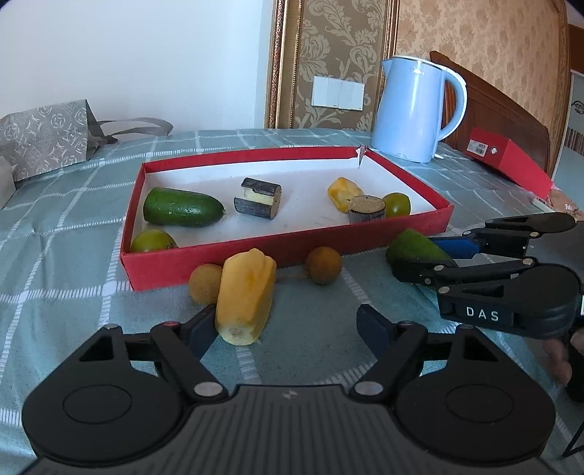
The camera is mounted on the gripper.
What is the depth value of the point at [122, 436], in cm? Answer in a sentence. It's 3.8 cm away.
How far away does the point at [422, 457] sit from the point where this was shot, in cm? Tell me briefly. Roughly 3.5 cm from the viewpoint.
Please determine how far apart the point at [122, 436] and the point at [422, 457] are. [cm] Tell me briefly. 6.0 cm or so.
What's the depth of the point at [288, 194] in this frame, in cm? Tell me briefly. Looks like 30.8 cm.
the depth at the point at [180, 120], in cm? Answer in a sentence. The depth is 67.1 cm.
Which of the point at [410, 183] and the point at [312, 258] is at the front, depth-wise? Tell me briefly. The point at [312, 258], it seems.
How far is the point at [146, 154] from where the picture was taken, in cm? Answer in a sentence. I'd say 40.5 cm.
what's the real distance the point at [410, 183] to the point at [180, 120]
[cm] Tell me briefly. Around 64.0 cm, point to point.
